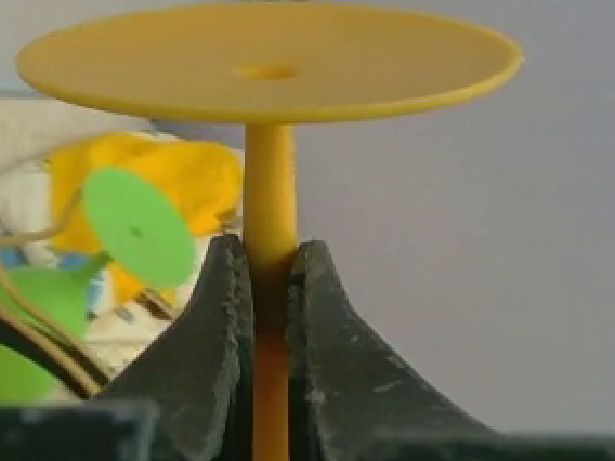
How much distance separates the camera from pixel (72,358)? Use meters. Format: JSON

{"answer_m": 0.333}

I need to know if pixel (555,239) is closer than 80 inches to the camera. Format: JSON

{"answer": true}

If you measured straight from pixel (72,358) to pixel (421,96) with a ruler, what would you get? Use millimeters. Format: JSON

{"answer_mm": 256}

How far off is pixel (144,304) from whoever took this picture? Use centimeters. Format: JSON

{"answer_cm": 76.3}

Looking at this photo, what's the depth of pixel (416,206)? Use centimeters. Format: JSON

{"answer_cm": 90.9}

